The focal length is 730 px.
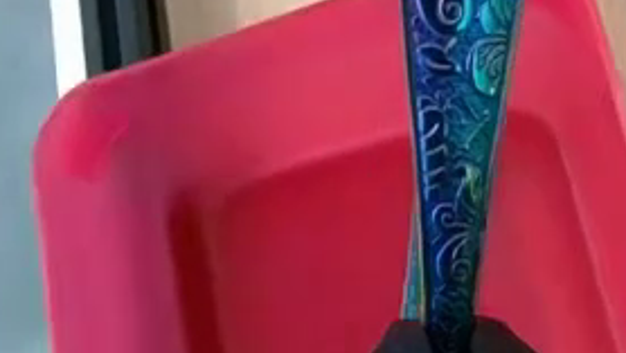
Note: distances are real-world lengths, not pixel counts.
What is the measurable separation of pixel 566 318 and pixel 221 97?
106 millimetres

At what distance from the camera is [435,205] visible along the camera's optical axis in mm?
91

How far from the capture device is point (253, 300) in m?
0.215

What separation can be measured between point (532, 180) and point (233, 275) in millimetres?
91

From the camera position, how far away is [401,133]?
8.26 inches

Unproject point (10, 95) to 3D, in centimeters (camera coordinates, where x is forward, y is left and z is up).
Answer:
(142.8, 55.8, 14.7)

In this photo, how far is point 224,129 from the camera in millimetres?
207

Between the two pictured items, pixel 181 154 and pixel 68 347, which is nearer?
pixel 68 347

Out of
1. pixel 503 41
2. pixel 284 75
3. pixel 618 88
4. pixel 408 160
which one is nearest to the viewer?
pixel 503 41

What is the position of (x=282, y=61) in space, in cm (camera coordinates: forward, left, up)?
(18.0, 0.7, 2.7)

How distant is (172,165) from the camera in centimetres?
21.0

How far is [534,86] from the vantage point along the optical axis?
0.627 feet

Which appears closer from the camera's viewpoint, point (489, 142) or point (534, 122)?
point (489, 142)

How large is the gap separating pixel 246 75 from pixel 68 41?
9.1 cm

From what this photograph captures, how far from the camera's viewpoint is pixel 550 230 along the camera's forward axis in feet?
0.626

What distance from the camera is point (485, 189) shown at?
0.090m

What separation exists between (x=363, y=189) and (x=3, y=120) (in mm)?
1344

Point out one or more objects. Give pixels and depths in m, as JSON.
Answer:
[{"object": "narrow shaft", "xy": [442, 333], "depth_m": 0.095}, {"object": "pink bin", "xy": [235, 246], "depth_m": 0.221}, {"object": "iridescent blue-purple utensil", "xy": [449, 88], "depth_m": 0.087}]
